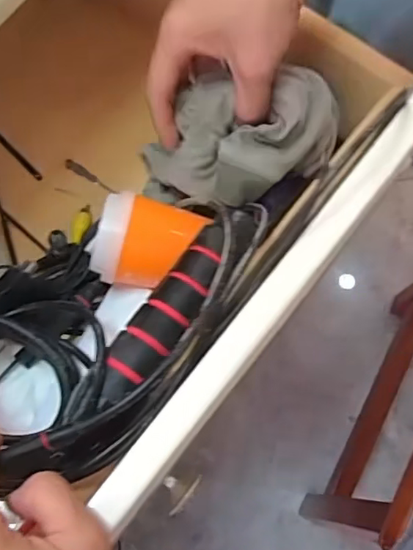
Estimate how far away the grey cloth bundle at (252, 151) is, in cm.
37.2
